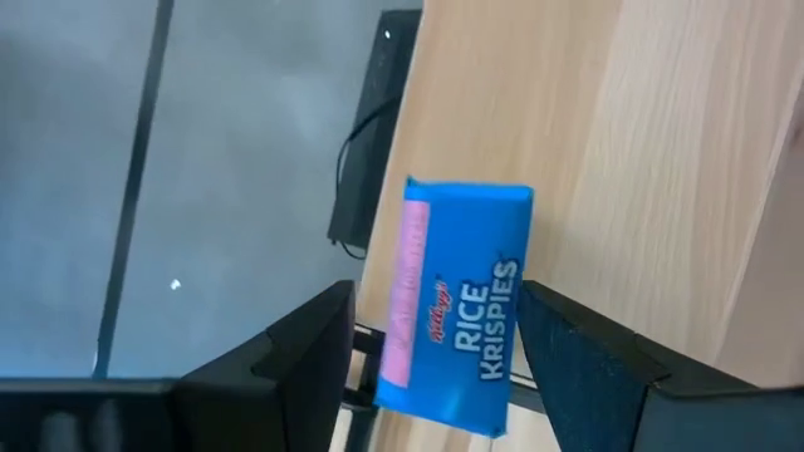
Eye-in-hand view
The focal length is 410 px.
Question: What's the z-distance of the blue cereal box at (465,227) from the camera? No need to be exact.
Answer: ~111 mm.

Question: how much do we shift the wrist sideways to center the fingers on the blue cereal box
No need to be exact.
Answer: 6 mm right.

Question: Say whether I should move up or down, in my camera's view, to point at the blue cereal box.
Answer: Up.

